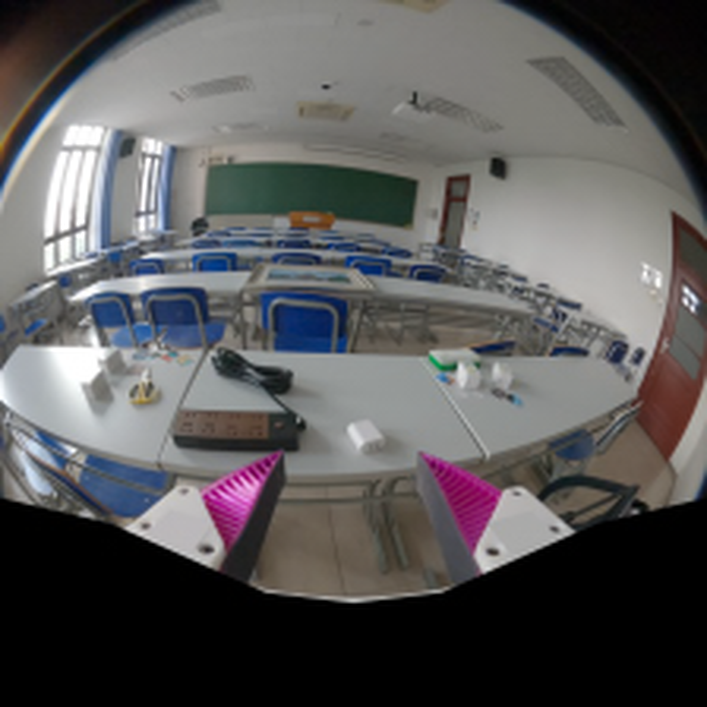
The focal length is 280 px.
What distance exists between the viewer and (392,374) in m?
0.72

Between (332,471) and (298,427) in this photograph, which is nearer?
(332,471)

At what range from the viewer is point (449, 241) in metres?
6.31

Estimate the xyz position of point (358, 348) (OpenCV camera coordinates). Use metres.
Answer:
(0.039, -0.034, 2.526)

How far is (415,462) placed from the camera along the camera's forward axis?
45.6 cm

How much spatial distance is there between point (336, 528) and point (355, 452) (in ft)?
2.68

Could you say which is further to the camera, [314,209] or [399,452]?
[314,209]

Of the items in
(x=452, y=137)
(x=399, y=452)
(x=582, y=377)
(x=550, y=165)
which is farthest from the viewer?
(x=452, y=137)

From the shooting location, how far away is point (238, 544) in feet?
0.23

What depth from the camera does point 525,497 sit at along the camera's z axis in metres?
0.08

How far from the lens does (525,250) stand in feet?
12.70

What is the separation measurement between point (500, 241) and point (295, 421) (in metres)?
5.46

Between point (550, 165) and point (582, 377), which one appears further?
point (550, 165)

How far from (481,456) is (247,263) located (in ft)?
7.06

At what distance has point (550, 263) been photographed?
10.964ft

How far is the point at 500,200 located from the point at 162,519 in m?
5.96

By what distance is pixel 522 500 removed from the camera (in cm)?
8.3

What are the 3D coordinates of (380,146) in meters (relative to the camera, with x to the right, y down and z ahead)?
(0.637, -4.970, 5.277)

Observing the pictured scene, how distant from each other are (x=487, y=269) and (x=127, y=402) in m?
4.95

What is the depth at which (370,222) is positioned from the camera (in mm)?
6641

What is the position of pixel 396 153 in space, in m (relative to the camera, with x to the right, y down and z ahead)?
(1.083, -5.123, 5.669)

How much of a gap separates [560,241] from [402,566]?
177.33 inches

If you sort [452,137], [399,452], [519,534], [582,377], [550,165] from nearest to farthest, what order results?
[519,534] < [399,452] < [582,377] < [550,165] < [452,137]
